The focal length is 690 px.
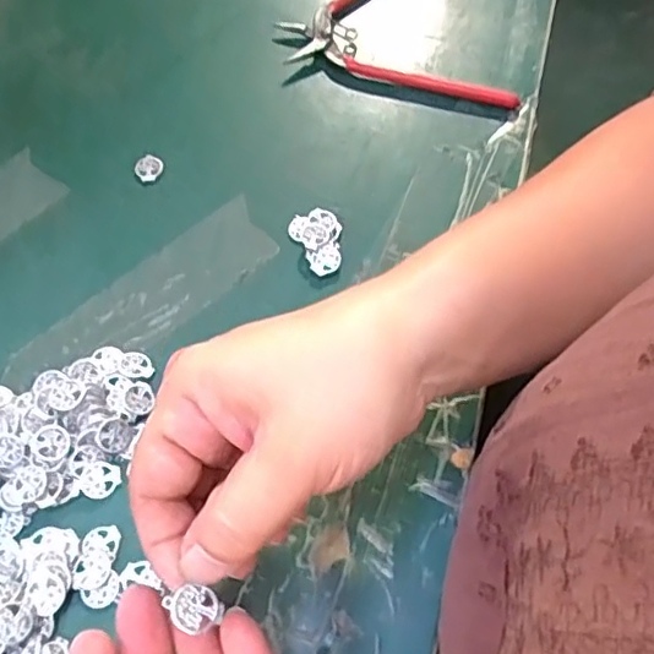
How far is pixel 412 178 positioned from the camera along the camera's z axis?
0.376 meters

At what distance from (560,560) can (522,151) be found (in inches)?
10.24

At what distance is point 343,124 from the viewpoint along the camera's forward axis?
0.391 metres

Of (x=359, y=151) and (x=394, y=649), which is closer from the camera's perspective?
(x=394, y=649)

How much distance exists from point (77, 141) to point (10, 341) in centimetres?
12.6

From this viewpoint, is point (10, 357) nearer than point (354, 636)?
No

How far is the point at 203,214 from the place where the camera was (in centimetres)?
36.8

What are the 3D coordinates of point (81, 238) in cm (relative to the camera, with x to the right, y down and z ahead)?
(-12.7, -4.6, 35.8)

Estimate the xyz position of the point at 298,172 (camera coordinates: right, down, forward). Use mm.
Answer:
(-16, -84, 377)

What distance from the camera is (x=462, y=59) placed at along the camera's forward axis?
0.421 m

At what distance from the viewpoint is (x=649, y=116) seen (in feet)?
0.951

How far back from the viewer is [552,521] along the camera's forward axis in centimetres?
19.3

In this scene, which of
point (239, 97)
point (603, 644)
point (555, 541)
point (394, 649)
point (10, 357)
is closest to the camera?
point (603, 644)

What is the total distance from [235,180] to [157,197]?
43mm

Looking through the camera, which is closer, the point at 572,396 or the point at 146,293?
the point at 572,396

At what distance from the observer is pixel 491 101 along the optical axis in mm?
397

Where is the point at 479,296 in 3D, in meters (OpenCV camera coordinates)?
(0.051, -0.010, 0.230)

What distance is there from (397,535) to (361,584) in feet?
0.080

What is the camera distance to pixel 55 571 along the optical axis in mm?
270

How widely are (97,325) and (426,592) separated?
0.193 metres

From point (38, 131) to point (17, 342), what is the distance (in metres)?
0.135

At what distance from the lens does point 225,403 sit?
0.209 metres

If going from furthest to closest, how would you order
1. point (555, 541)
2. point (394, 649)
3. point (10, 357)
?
point (10, 357), point (394, 649), point (555, 541)
